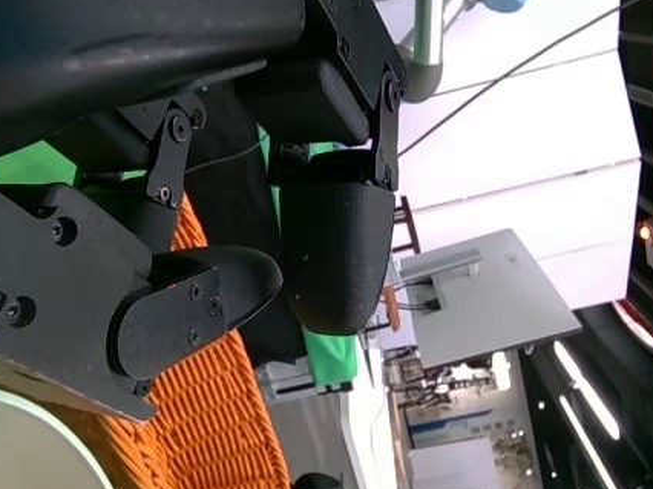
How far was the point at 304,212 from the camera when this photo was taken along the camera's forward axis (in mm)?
155

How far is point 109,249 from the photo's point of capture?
3.84 inches

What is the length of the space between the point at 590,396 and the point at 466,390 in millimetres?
1037

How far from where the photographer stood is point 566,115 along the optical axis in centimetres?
196.6

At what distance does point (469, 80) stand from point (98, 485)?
192.0 cm

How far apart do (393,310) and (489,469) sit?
13.868 feet

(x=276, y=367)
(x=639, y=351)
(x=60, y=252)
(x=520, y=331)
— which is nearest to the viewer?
(x=60, y=252)

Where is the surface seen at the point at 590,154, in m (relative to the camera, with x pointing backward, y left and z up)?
(-1.980, -0.882, 0.303)

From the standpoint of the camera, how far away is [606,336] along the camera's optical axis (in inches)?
191.66

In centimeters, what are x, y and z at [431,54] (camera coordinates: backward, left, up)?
(-143.1, -25.6, 46.4)

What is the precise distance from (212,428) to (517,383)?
469.7cm

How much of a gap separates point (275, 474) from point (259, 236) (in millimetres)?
523

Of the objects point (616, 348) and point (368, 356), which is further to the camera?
point (616, 348)

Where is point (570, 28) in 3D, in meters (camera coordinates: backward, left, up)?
(-1.865, -0.782, 0.691)

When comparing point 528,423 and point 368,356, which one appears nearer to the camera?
point 368,356

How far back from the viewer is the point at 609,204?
2.083m

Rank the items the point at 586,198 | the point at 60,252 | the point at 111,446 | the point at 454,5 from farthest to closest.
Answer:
the point at 586,198 > the point at 454,5 > the point at 111,446 > the point at 60,252

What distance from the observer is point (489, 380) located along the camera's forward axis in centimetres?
478.4

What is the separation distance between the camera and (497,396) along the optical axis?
4824 millimetres

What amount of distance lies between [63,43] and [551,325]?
4.492 feet

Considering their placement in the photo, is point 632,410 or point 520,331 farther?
point 632,410

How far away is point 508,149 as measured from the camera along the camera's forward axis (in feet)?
6.535

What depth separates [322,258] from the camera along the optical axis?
15.4 cm
